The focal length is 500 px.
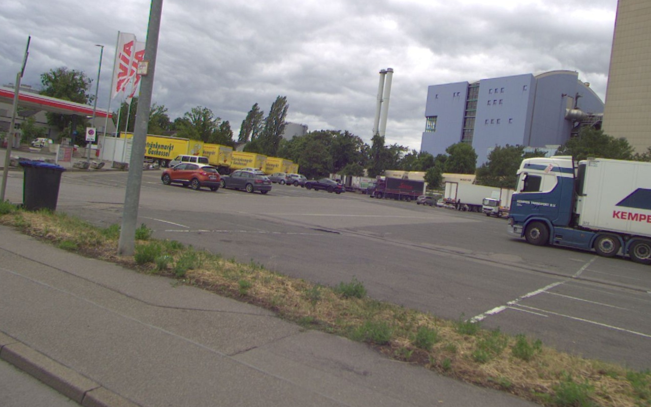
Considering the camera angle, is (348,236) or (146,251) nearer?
(146,251)

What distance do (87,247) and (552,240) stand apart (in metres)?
19.5

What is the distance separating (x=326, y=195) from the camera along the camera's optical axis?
45558mm

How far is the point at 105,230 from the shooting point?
8.84m

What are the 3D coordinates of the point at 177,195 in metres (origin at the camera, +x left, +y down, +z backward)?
(7.45, -0.39, -25.62)

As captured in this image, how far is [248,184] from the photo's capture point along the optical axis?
114ft

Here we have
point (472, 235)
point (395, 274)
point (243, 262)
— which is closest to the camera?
point (243, 262)

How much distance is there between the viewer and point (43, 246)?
7.33m

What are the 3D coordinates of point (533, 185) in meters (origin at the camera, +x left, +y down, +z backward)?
(-9.38, -0.77, -22.15)

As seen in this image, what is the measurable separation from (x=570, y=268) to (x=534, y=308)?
31.7ft

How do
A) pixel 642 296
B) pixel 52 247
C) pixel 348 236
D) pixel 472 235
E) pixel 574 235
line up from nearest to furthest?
pixel 52 247 < pixel 642 296 < pixel 348 236 < pixel 574 235 < pixel 472 235

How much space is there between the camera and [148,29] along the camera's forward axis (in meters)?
7.06

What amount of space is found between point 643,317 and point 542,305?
1918 millimetres

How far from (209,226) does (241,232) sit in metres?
0.95

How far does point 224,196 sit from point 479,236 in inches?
558

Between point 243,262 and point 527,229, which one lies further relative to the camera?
point 527,229

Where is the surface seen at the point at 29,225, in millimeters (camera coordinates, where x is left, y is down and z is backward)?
(4913, 352, -8561)

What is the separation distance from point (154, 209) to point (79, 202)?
7.71 feet

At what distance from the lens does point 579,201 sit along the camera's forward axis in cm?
2133

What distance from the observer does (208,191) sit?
3115cm

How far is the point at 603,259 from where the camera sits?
65.9 ft

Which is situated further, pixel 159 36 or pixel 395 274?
pixel 395 274

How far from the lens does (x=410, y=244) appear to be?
17254 millimetres
